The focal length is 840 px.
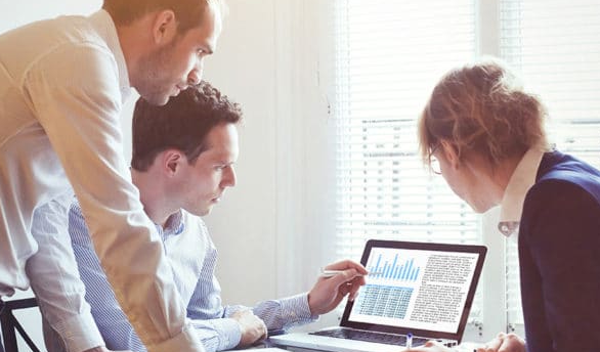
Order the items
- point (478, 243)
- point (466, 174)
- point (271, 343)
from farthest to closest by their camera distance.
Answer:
point (478, 243)
point (271, 343)
point (466, 174)

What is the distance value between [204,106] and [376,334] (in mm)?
731

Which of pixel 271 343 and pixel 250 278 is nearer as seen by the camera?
pixel 271 343

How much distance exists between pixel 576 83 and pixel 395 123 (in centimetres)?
62

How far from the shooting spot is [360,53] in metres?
3.06

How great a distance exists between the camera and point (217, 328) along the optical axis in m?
1.96

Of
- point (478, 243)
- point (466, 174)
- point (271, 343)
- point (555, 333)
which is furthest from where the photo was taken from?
point (478, 243)

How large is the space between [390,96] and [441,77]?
1.36 metres

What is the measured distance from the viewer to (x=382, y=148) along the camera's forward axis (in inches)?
119

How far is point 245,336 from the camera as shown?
2.05 meters

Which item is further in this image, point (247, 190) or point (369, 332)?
point (247, 190)

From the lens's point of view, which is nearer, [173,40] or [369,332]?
[173,40]

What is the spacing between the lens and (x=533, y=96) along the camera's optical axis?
1606 mm

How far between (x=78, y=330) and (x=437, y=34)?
1776 mm

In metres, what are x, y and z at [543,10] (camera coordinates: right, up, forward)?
(0.81, 0.55, 2.82)

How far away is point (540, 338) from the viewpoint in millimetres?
1430

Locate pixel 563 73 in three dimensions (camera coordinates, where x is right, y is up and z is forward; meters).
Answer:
(0.87, 0.34, 2.80)

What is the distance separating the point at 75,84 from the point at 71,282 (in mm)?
516

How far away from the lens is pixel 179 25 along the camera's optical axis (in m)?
1.59

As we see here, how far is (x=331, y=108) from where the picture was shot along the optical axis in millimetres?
3078

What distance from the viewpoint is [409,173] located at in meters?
2.99

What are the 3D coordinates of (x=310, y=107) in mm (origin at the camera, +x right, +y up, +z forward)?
(39, 250, 3090)

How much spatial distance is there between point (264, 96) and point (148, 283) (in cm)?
185
